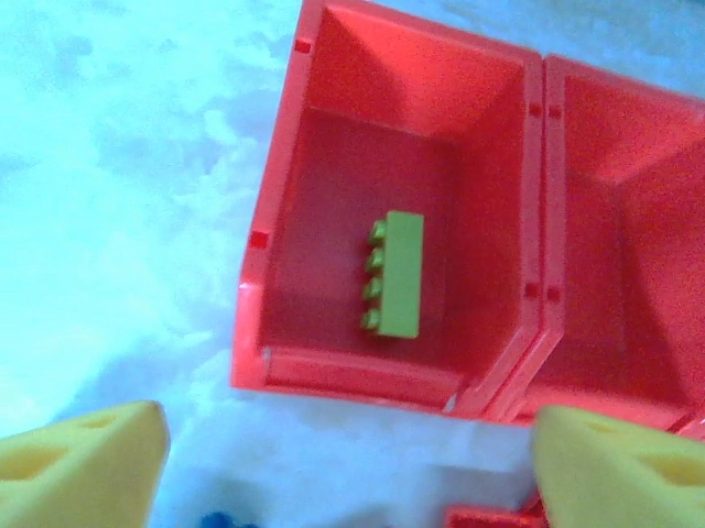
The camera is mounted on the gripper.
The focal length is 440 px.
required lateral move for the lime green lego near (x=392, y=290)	right
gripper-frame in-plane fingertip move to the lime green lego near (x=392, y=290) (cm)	right: 2.2 and down: 3.3
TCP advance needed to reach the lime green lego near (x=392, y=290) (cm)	12.0
